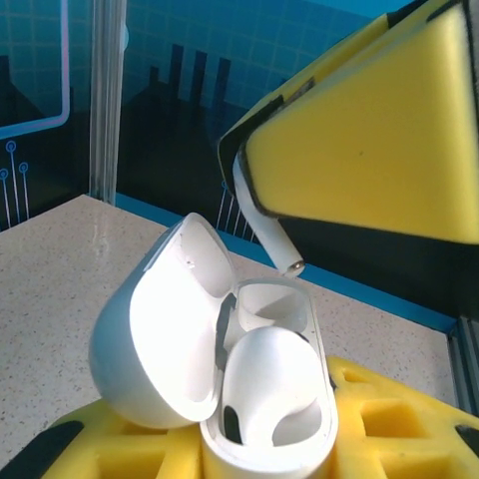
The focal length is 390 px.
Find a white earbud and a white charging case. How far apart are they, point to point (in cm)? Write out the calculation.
White earbud: at (273, 366), depth ≈ 5.9 cm
White charging case: at (167, 329), depth ≈ 5.8 cm
Difference across the image ≈ 1.7 cm
Depth difference = 5.9 - 5.8 = 0.1 cm
Straight-line distance = sqrt(difference across the image^2 + depth difference^2) = sqrt(1.7^2 + 0.1^2) = 1.7 cm
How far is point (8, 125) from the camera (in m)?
0.556
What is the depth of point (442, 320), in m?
0.687
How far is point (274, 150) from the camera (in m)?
0.067
